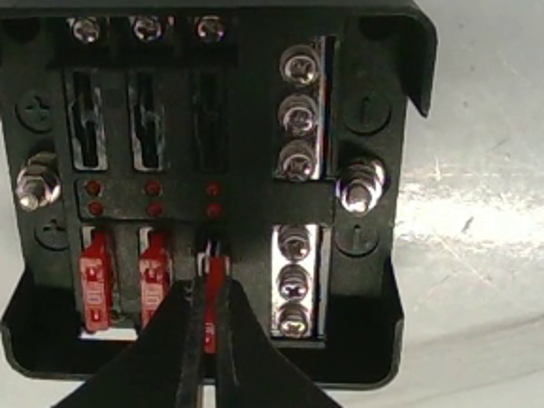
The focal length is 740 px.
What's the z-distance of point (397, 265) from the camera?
Depth: 19.5 cm.

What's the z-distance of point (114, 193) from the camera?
Depth: 15.6 cm.

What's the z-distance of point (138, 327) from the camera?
Depth: 17.4 cm.

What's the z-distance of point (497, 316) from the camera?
Depth: 20.2 cm.

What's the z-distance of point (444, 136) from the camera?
Depth: 17.9 cm.

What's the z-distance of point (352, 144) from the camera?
Depth: 15.5 cm.

